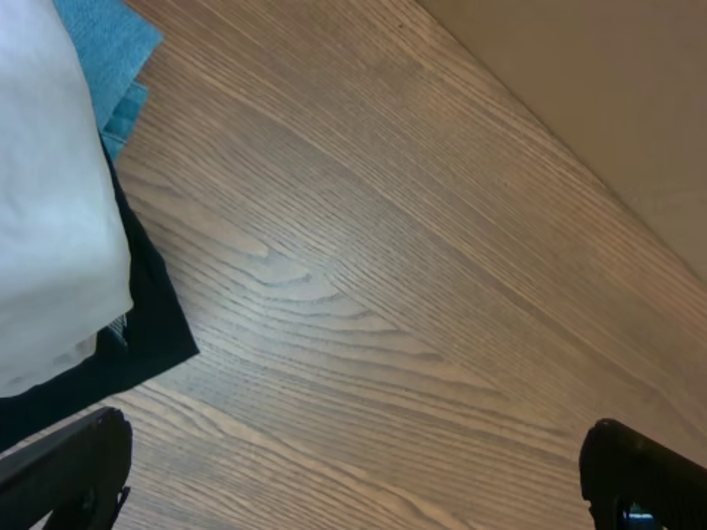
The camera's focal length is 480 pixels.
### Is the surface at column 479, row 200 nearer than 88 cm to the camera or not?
yes

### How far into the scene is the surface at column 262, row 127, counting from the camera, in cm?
approx. 36.2 cm

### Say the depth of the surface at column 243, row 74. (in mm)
approx. 355 mm

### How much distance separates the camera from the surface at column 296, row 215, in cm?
approx. 37.4 cm

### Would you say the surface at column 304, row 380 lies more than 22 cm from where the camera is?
yes

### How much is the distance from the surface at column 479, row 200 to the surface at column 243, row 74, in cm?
approx. 23.4 cm

